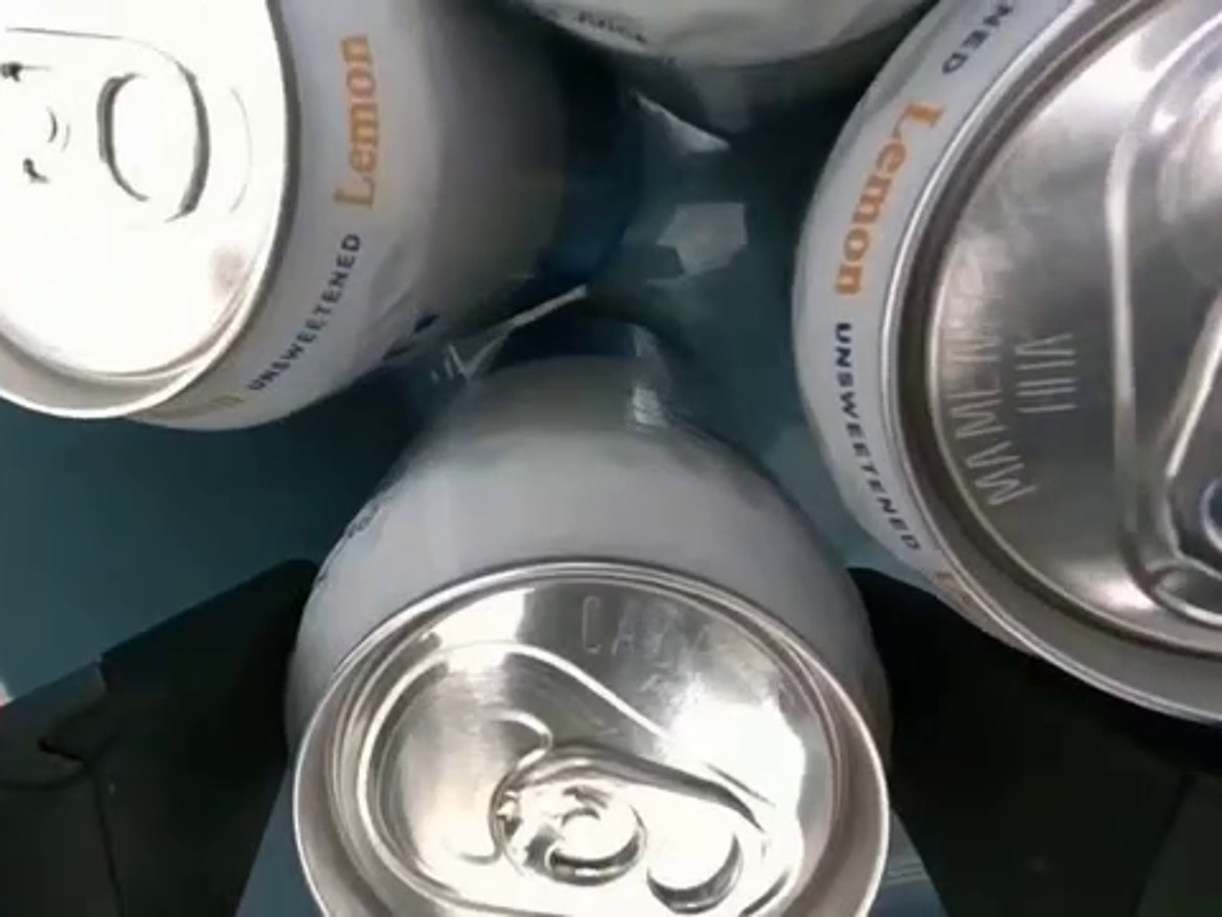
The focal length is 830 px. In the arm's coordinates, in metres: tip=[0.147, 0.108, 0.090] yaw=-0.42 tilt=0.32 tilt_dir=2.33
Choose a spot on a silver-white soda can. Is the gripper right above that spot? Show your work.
Silver-white soda can: at (586, 739)
Going straight down, the gripper lands at: (577, 609)
Offset right in the picture ≈ 0.008 m
Offset up in the picture ≈ 0.004 m
Picture right, in the arm's axes = (cos(yaw), sin(yaw)) = (cos(-0.42), sin(-0.42)) = (0.913, -0.408)
Picture up, in the arm's axes = (-sin(yaw), cos(yaw)) = (0.408, 0.913)
Move = offset right × picture right + offset up × picture up = 0.008 × (0.913, -0.408) + 0.004 × (0.408, 0.913) = (0.009, 0.000) m
Goal = tip + move = (0.147, 0.108) + (0.009, 0.000) = (0.156, 0.108) m
Length of the move = √(0.009² + 0.000²) = 0.009 m
Lined up (within 0.02 m)? 0.009 < 0.02, so yes
